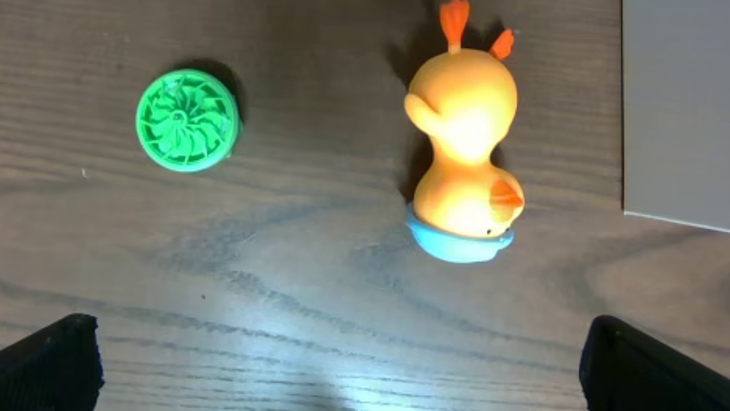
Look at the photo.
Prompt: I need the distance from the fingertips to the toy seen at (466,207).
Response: ~151 millimetres

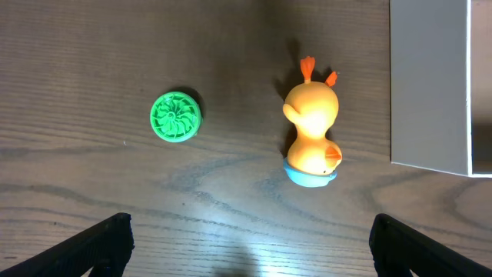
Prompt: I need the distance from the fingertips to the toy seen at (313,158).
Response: ~151 millimetres

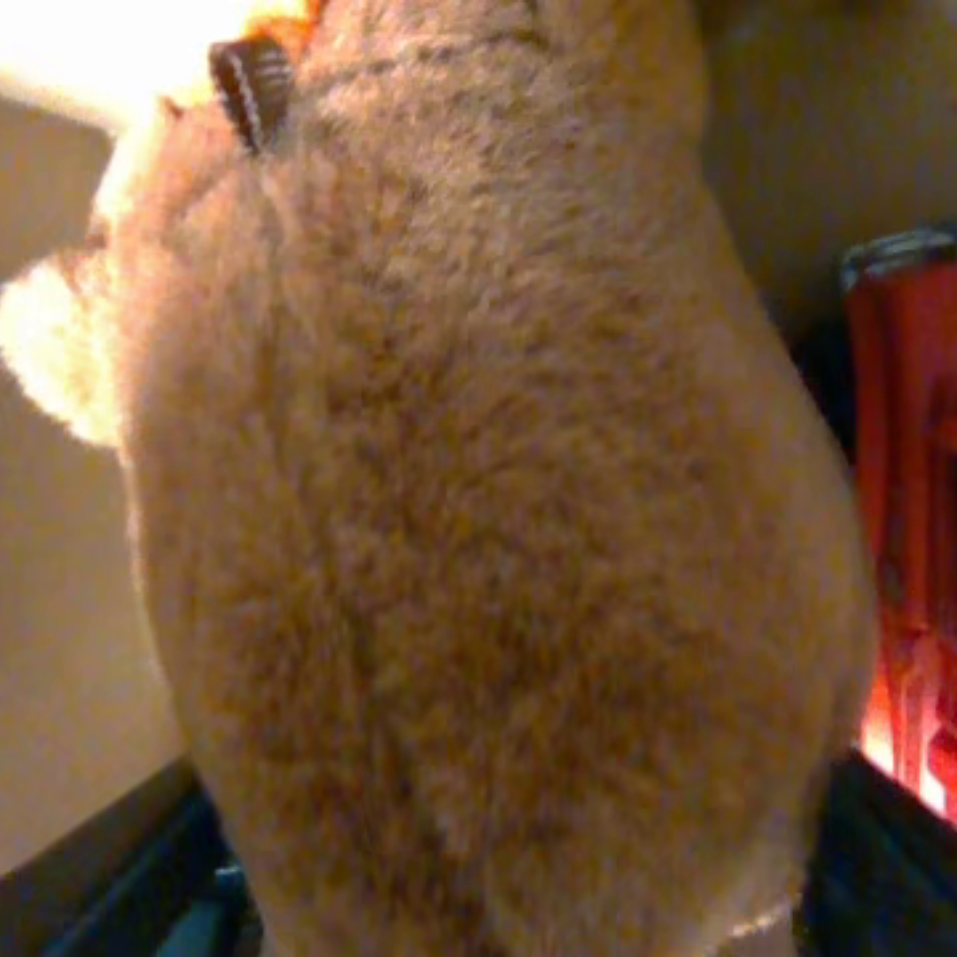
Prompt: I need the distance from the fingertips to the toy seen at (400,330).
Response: ~52 millimetres

